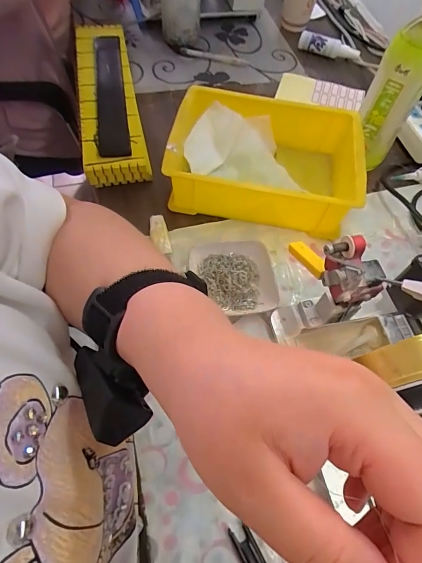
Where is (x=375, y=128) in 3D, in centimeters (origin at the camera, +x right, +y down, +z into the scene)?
(22.6, -21.0, 48.9)

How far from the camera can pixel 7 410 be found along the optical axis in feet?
0.64

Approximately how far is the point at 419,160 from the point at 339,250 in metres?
0.36

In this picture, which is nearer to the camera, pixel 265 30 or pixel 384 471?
pixel 384 471

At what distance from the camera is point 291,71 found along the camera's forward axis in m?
0.68

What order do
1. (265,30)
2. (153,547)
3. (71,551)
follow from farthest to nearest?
(265,30) → (153,547) → (71,551)

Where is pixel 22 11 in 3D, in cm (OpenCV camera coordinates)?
(-32.3, -46.3, 61.2)

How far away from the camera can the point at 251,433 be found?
0.381ft

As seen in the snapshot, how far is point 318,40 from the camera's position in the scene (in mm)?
682

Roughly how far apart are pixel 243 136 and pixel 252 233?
0.16m

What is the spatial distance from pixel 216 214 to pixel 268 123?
17.0 centimetres

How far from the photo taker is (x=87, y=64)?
1.855 feet

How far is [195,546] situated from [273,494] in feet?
0.85

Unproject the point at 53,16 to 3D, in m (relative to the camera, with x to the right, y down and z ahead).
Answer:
(-0.301, -0.507, 0.683)

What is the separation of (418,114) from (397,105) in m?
0.14

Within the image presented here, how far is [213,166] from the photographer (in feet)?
1.72

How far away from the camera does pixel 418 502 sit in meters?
0.10

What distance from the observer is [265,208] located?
45.2cm

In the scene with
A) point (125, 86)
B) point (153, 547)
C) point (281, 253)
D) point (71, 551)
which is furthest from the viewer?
point (125, 86)

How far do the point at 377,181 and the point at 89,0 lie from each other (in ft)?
2.32

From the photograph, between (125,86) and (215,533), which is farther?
(125,86)

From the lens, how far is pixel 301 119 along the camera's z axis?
524mm

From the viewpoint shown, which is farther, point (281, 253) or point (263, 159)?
point (263, 159)
